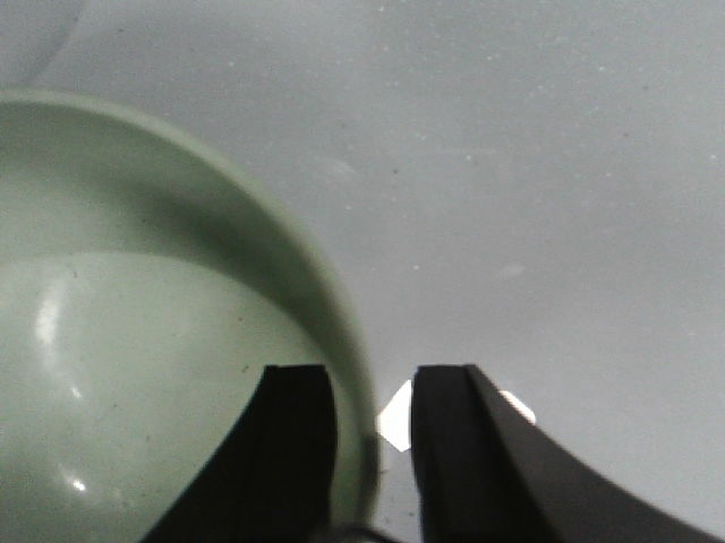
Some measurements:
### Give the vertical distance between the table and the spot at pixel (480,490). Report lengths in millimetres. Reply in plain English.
It's 80mm up.

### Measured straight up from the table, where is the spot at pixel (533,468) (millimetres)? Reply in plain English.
It's 81mm up.

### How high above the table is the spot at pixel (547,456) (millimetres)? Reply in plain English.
It's 78mm up.

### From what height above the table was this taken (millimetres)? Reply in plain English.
The camera is at 155mm.

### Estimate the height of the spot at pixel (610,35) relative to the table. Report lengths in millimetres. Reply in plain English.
Its height is 0mm.

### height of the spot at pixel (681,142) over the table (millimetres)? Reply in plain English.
Its height is 0mm.

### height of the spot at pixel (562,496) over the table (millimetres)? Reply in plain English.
It's 86mm up.

